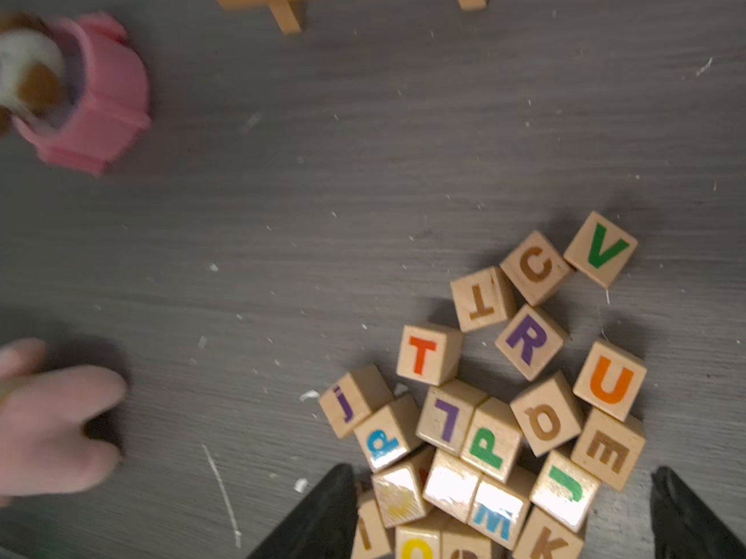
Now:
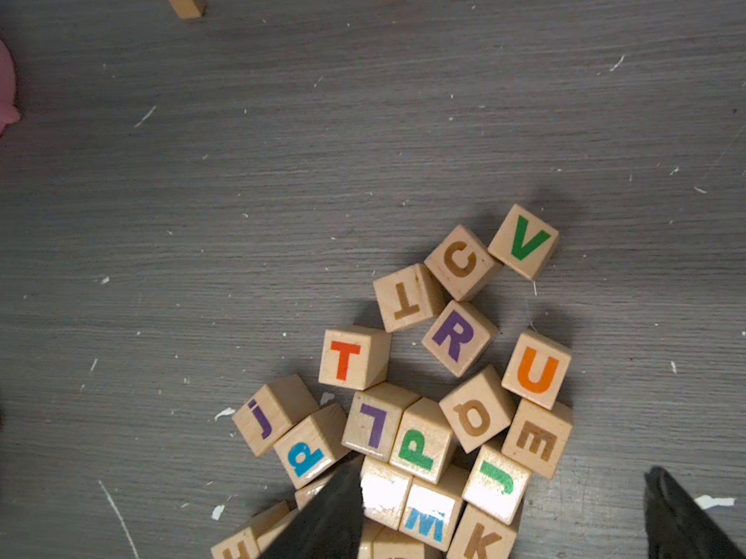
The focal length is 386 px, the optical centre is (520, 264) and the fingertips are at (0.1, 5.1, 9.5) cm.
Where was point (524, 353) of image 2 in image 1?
[597, 362]
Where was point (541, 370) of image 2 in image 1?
[615, 380]
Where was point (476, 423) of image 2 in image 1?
[546, 428]
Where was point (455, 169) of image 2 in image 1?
[531, 174]
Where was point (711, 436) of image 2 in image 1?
out of view
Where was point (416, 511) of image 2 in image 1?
[484, 507]
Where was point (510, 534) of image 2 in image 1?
[576, 541]
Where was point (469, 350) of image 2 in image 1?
[542, 354]
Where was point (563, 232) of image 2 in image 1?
[642, 241]
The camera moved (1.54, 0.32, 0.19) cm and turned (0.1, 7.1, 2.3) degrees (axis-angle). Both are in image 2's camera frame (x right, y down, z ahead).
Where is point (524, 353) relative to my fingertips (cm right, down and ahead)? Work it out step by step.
Match in image 1: (597, 362)
Lens distortion: small
With the camera's turn undone = (597, 362) rotated by (-0.1, -7.1, -2.3) degrees = (552, 359)
Parallax in x = 552 - 524 = 28 px
Pixels from centre = 552 - 520 = 32 px
Depth = (focal length · move right - pixels from centre · move ahead) / parallax = (386 · 1.54 - 32 · 0.19) / 28 = (594.44 - 6.08) / 28 = 588.36 / 28 = 21.0 cm
Right of the camera ≈ 0.2 cm
Down from the camera ≈ 4.5 cm
From the fingertips = (right, down, depth) - fingertips = (0.2, 4.5, 21.0) - (0.1, 5.1, 9.5) = (0.1, -0.6, 11.5) cm
Between the fingers? no
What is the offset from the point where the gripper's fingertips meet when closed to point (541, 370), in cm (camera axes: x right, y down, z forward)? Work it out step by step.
Match in image 1: (615, 380)
Lens distortion: small
With the camera's turn undone = (615, 380) rotated by (-0.1, -7.1, -2.3) degrees = (570, 375)
Parallax in x = 570 - 541 = 29 px
Pixels from centre = 570 - 520 = 50 px
Depth = (focal length · move right - pixels from centre · move ahead) / parallax = (386 · 1.54 - 50 · 0.19) / 29 = (594.44 - 9.5) / 29 = 584.94 / 29 = 20.2 cm
Right of the camera ≈ 1.1 cm
Down from the camera ≈ 5.2 cm
From the fingertips = (right, down, depth) - fingertips = (1.1, 5.2, 20.2) - (0.1, 5.1, 9.5) = (1.0, 0.1, 10.7) cm
Between the fingers? no
